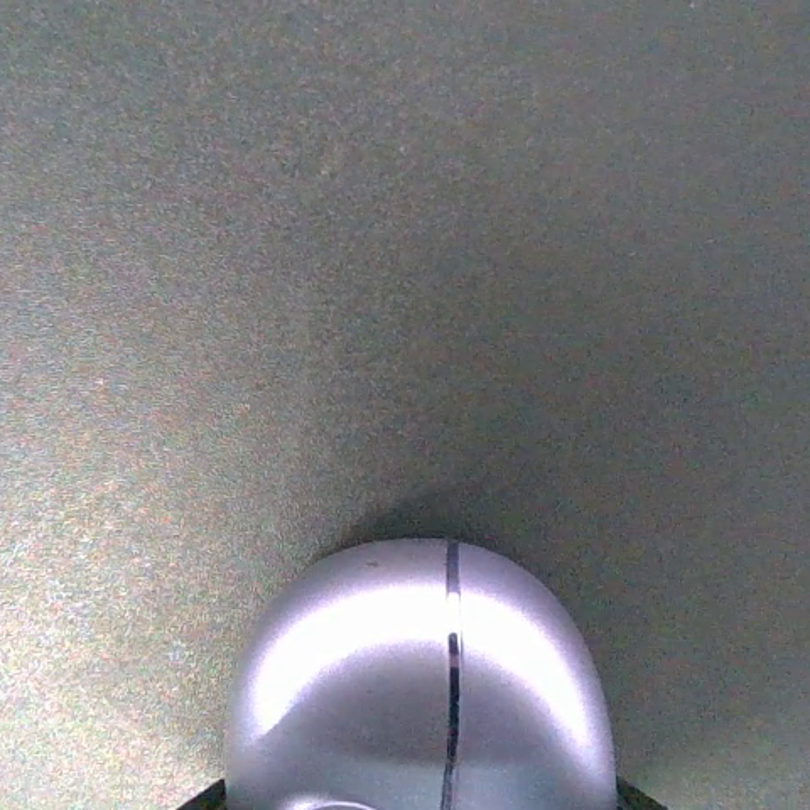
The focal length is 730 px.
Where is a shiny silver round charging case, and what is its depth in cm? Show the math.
Location: (432, 675)
Opposite edges: (238, 674), (596, 674)
Span in the image = 596 - 238 = 358 px
Actual span ≈ 4.3 cm
Depth = focal length * actual span / span in the image = 730 * 4.3 / 358 = 8.8 cm
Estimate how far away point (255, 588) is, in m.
0.105
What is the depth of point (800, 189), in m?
0.098
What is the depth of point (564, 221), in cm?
9.8
